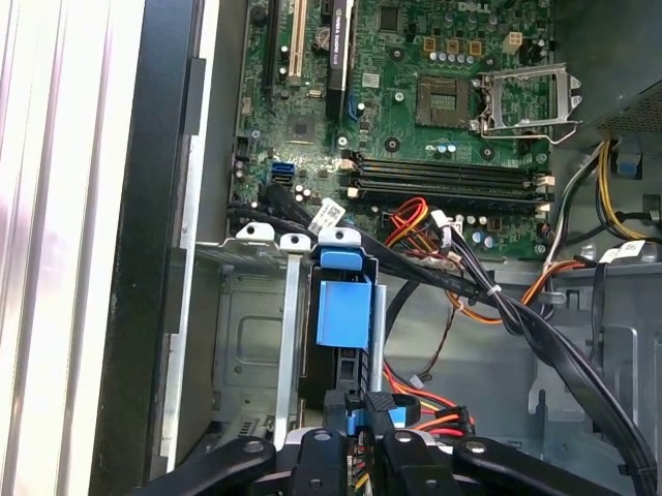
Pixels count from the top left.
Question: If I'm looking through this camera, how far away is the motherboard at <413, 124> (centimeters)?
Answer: roughly 31.9 cm

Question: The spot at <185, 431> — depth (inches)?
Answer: roughly 8.8 in

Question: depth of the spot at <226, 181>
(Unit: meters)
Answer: roughly 0.286 m

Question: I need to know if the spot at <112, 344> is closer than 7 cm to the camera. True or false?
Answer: false

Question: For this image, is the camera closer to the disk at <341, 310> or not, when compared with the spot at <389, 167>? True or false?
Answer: true

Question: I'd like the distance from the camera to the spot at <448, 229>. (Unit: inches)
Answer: roughly 9.9 in

